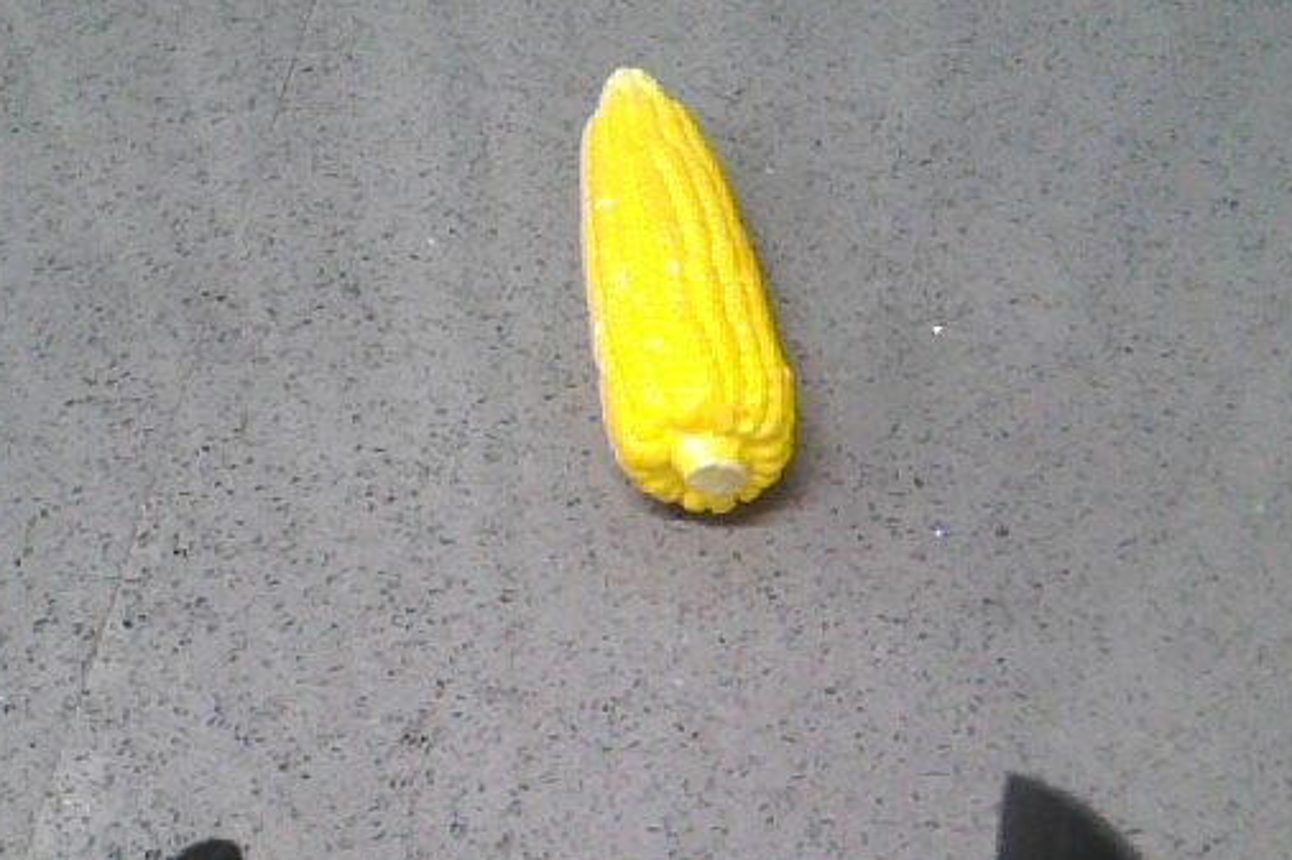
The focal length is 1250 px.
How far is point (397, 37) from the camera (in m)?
0.479
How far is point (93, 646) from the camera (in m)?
0.319
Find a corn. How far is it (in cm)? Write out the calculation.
Pixel: (688, 353)
Endpoints: (591, 304), (759, 276)
Span in pixels = √((759 - 591)² + (304 - 276)²) = 170 px
True span ≈ 4.7 cm
Distance = focal length · true span / span in pixels = 1250 · 4.7 / 170 = 34.6 cm
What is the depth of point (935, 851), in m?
0.291
